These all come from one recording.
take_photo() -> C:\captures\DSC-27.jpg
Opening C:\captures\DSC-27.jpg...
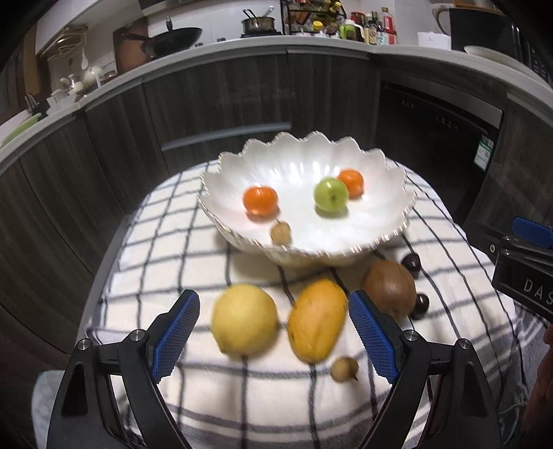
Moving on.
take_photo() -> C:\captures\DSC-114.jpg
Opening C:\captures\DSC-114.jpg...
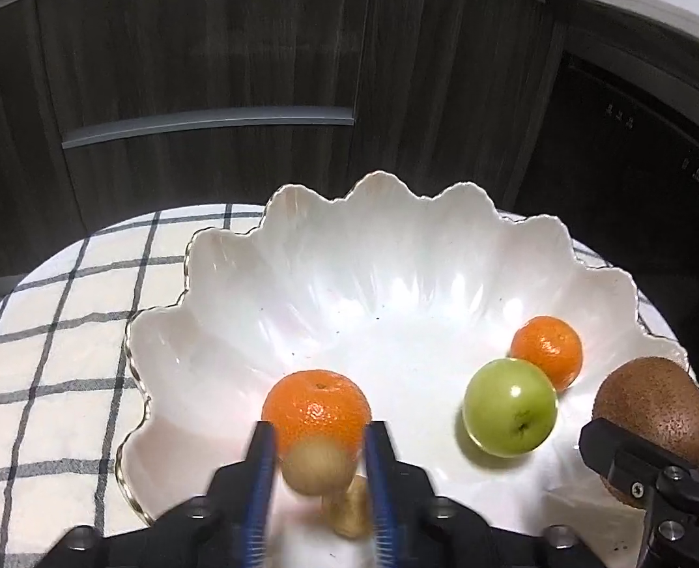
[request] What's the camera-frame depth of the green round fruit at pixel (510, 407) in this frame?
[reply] 6.4 in
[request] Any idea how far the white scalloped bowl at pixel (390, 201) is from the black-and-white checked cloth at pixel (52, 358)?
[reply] 9.6 in
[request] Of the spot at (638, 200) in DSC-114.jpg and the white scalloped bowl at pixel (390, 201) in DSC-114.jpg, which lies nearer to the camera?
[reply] the white scalloped bowl at pixel (390, 201) in DSC-114.jpg
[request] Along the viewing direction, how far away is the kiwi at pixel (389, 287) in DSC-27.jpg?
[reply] 6.4 in
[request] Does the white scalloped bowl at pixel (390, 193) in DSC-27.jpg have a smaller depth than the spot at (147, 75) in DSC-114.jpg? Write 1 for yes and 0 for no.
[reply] 1
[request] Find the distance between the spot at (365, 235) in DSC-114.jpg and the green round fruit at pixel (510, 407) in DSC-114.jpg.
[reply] 5.5 in
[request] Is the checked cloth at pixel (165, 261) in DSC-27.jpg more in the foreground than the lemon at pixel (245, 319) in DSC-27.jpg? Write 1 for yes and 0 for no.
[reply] 0
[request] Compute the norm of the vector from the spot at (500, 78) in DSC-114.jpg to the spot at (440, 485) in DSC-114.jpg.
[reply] 31.4 in
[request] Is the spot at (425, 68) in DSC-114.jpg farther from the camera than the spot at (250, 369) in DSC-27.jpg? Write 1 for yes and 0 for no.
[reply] 1
